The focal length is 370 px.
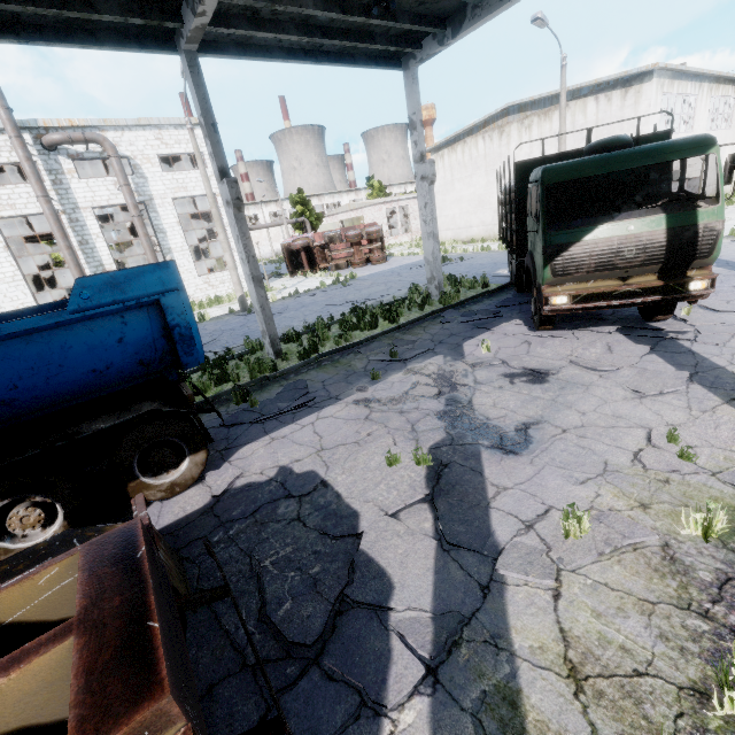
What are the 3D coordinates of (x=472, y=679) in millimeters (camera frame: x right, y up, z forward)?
(792, -2351, 2771)

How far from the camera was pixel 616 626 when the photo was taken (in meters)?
2.93

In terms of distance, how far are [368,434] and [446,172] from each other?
31.8 meters

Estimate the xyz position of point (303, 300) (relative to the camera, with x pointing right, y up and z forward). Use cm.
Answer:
(-343, 362, 1978)

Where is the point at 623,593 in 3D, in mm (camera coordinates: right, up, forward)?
(2192, -1936, 3152)

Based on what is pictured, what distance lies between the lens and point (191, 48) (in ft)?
27.6

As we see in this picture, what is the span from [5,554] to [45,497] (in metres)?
0.76

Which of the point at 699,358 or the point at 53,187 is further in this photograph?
the point at 53,187

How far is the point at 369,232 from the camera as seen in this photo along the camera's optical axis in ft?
92.3

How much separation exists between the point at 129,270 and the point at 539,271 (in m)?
7.43

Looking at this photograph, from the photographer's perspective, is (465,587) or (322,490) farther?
(322,490)

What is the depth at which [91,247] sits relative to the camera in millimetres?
22219

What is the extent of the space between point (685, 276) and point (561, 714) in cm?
760

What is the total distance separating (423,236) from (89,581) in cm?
1386

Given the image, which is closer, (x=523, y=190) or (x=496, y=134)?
(x=523, y=190)

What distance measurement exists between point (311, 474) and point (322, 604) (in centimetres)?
214

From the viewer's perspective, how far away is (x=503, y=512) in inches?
164

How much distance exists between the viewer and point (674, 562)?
3320 mm

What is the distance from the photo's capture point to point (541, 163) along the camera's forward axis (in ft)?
29.5

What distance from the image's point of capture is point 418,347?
31.9 feet

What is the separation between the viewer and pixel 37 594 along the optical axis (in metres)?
2.30

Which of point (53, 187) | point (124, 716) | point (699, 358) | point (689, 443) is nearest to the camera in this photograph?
point (124, 716)

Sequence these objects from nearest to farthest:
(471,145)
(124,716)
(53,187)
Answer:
(124,716) → (53,187) → (471,145)
